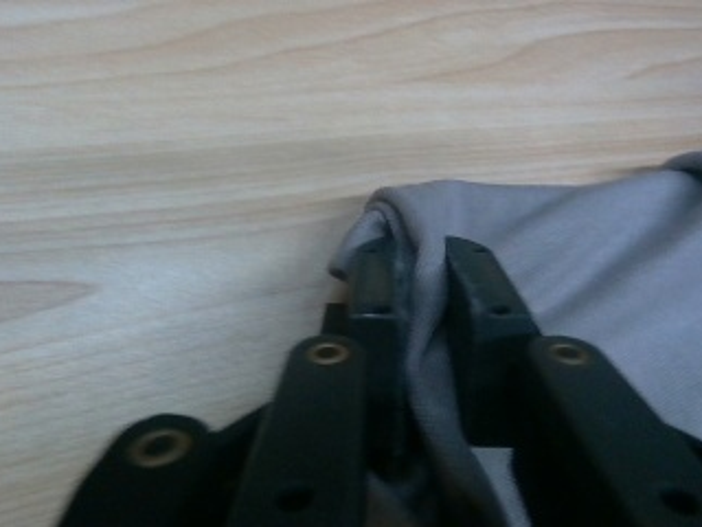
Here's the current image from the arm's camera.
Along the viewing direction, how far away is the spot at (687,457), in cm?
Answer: 5.0 cm
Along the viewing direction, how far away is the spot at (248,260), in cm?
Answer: 11.3 cm
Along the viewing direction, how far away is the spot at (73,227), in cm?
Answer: 10.9 cm
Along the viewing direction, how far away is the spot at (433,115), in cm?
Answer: 13.9 cm
